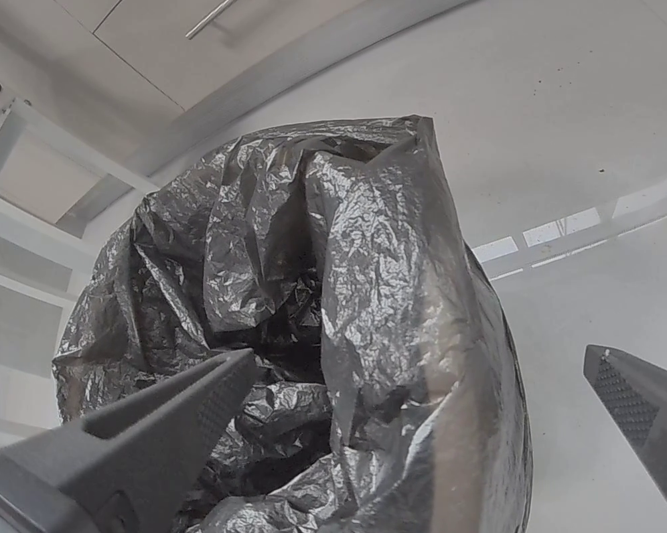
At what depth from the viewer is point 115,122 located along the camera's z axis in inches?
25.51

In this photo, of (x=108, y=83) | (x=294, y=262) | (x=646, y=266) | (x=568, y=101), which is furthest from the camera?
(x=108, y=83)

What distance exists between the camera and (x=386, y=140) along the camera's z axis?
12.6cm

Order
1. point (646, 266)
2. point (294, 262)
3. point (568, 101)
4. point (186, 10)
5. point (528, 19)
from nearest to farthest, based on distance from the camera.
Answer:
1. point (294, 262)
2. point (646, 266)
3. point (568, 101)
4. point (528, 19)
5. point (186, 10)

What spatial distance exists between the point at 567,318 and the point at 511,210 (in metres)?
0.120

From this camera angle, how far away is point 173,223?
0.589 ft

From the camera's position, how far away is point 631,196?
24.2 cm

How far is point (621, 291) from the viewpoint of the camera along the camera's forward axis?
23.5 cm

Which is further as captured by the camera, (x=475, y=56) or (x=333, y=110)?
(x=333, y=110)

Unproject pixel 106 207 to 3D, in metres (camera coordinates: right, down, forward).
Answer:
(-0.733, -0.149, 1.039)

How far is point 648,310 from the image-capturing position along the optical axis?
0.713 ft

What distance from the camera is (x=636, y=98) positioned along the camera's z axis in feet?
0.813

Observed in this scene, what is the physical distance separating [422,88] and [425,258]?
1.423 feet

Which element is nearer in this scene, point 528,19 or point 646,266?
point 646,266

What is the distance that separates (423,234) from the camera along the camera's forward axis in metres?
0.094

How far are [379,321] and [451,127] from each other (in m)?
0.373

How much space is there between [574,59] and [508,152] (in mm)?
160

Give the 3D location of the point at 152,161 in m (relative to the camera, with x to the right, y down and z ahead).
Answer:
(-0.478, -0.245, 0.848)

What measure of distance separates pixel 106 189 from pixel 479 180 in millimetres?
1020

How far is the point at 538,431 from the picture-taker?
25.3cm

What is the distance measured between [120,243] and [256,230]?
0.104 meters

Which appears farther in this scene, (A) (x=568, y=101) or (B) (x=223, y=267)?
(A) (x=568, y=101)

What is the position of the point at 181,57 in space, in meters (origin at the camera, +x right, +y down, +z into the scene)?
(-0.274, -0.330, 0.510)
